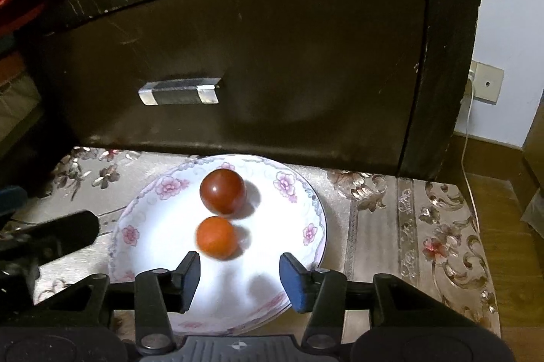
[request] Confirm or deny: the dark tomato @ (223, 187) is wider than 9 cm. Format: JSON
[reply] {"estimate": false}
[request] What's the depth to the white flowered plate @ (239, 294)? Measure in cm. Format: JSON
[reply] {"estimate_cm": 20.6}
